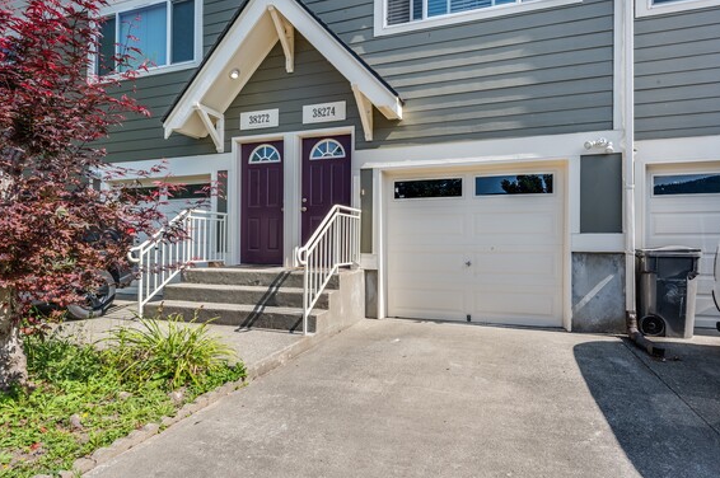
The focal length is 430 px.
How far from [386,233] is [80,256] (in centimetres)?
399

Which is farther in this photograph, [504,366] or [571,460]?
[504,366]

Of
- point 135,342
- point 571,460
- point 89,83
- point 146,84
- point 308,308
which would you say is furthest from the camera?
point 146,84

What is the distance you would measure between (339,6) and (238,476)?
6537 mm

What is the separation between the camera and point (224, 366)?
12.5ft

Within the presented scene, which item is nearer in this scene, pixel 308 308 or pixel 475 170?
pixel 308 308

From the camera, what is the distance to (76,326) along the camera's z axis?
5.37 metres

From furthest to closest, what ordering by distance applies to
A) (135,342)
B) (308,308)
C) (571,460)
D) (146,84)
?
(146,84) > (308,308) > (135,342) > (571,460)

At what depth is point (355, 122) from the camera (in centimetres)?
640

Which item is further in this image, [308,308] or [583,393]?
[308,308]

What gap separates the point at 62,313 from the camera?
3.45m

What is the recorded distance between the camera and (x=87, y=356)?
394 centimetres

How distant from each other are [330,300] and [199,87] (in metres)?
3.93

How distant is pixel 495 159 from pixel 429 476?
4.31 meters

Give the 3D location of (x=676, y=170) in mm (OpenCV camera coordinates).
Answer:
(3968, -853, 5216)

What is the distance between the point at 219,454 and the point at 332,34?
522 centimetres

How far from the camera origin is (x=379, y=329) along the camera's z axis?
552 cm

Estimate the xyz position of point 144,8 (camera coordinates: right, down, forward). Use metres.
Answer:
(-3.94, -4.23, 8.06)

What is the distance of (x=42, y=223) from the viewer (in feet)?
9.54

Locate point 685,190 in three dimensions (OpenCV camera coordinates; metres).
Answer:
(4.06, -0.61, 5.19)

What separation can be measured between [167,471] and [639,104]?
6.11 m

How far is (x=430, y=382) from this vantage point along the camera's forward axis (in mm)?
3719

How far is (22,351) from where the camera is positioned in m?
3.37
